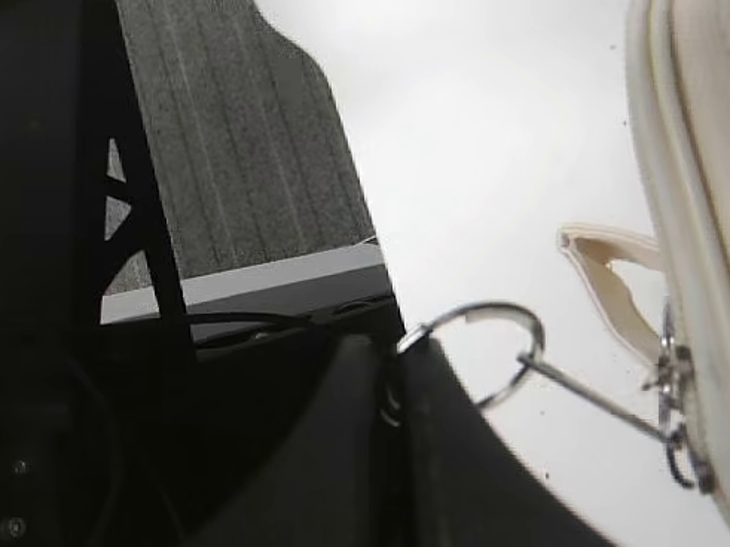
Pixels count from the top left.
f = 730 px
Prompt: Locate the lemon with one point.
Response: Can't see any lemon.

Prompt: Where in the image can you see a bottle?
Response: No bottle visible.

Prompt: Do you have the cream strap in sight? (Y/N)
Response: Y.

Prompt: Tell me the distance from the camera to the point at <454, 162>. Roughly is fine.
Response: 0.31 metres.

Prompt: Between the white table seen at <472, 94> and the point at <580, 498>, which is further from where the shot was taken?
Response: The white table seen at <472, 94>.

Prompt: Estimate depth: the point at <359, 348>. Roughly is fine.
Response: 0.11 metres.

